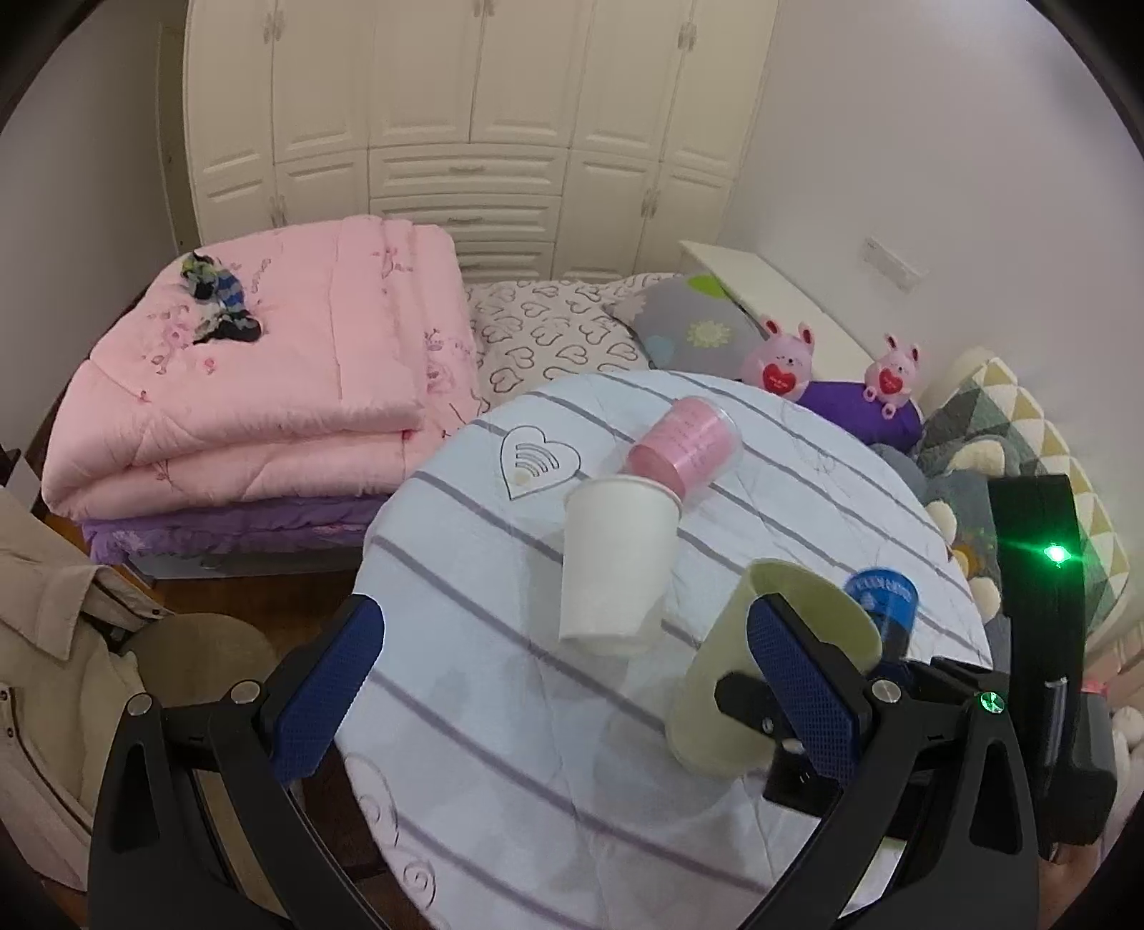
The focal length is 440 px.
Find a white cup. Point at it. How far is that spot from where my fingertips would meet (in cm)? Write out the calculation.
Where the fingertips would meet: at (561, 586), depth ~ 13.1 cm
White cup: at (621, 521), depth ~ 23.3 cm
Ahead = object depth - fingertip depth = 23.3 - 13.1 = 10.2 cm
Right of the fingertips ~ 3.2 cm
Down from the fingertips ~ -0.8 cm
Total distance = sqrt(ahead**2 + right**2 + down**2) = sqrt(10.2**2 + 3.2**2 + (-0.8)**2) = 10.7 cm
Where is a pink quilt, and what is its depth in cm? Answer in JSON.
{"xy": [359, 375], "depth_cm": 64.7}
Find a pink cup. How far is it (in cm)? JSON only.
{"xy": [693, 441], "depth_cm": 29.6}
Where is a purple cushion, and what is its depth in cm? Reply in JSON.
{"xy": [840, 401], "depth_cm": 71.6}
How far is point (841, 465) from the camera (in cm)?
38.5
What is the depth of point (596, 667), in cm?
23.7
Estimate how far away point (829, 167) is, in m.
1.082
